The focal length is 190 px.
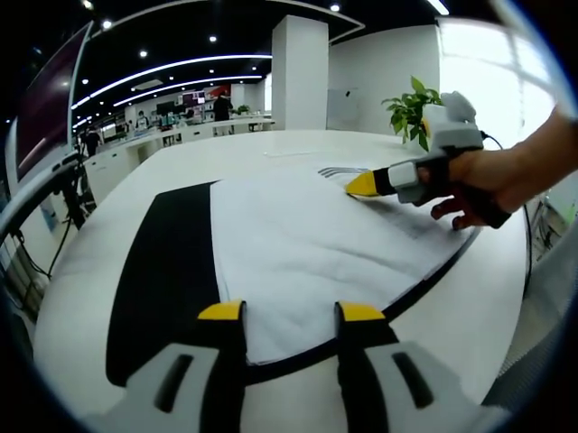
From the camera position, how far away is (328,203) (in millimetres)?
235

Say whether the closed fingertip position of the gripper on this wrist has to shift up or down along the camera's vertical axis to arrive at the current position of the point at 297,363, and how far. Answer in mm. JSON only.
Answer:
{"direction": "down", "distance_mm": 27}

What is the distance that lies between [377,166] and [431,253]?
0.301m

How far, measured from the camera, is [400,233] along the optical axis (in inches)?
6.99

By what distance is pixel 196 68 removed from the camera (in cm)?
396.5

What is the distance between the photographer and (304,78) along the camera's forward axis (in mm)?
2270

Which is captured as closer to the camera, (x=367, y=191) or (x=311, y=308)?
(x=311, y=308)

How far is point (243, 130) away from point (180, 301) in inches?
195.54

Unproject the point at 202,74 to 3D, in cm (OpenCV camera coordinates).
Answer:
(-294.3, -473.5, 449.3)

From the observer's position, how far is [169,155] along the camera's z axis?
591 mm

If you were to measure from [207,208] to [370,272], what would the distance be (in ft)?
0.689

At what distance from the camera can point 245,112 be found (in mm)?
4707

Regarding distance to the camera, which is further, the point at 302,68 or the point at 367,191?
the point at 302,68

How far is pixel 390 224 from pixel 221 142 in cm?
71.2

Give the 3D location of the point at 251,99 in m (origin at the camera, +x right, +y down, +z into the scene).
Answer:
(-1.423, -4.200, 5.801)

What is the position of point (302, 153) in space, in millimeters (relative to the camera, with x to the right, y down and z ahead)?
(32, -170, 495)

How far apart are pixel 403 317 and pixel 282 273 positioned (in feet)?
0.330

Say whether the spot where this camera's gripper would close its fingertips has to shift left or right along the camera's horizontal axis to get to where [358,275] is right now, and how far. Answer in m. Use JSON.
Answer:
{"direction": "right", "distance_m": 0.050}

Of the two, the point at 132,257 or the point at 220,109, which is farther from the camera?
the point at 220,109

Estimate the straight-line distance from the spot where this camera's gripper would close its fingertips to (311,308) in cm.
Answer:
1.1

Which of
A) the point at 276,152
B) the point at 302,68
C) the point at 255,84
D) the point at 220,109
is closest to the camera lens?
the point at 276,152

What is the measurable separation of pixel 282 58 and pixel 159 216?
301.4 cm

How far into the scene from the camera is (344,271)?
142 mm

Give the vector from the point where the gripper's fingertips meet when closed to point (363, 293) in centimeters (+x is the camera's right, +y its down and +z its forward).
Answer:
(4.9, -0.2, 0.7)

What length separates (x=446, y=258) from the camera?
0.139 metres

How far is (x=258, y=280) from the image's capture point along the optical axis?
13.9 cm

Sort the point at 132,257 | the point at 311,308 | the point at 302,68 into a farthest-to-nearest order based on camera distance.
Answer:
the point at 302,68
the point at 132,257
the point at 311,308
